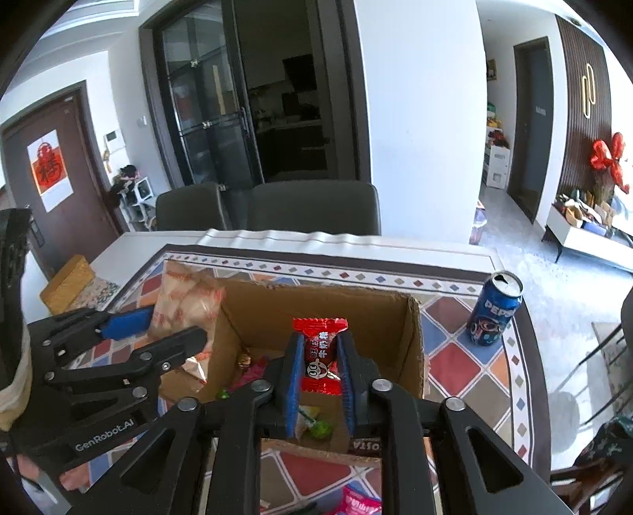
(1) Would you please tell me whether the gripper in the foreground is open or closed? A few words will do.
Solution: It looks closed on a packet
(2) depth of the blue Pepsi can seen at (x=495, y=308)
Solution: 10.1 in
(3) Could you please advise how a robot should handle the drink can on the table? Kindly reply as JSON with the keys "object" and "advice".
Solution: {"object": "drink can", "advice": "Grip it gently around the sides, keep it upright and avoid squeezing hard enough to dent it."}
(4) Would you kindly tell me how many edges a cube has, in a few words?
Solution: Twelve edges
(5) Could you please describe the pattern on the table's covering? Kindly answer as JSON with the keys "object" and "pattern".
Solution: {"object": "table covering", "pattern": "multicoloured diamond-shaped checks with a decorative border"}
(6) Which is closer: the red wrapped candy seen at (x=319, y=349), the open cardboard box seen at (x=415, y=328)?
Solution: the red wrapped candy
(7) Depth of point (x=203, y=328) from the viewer?
Solution: 5.7 in
(8) How far into the scene is point (x=355, y=134), counting from the camera?
Solution: 43.7 in
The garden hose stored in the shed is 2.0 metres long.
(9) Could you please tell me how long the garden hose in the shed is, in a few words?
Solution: 2.0 metres
